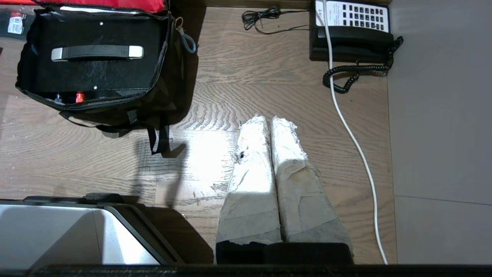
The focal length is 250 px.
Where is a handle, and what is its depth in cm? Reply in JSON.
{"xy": [87, 52], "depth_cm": 50.8}
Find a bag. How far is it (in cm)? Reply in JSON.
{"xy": [118, 64], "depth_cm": 51.8}
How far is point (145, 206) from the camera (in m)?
0.614
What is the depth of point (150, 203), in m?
0.615
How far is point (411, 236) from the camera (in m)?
0.548
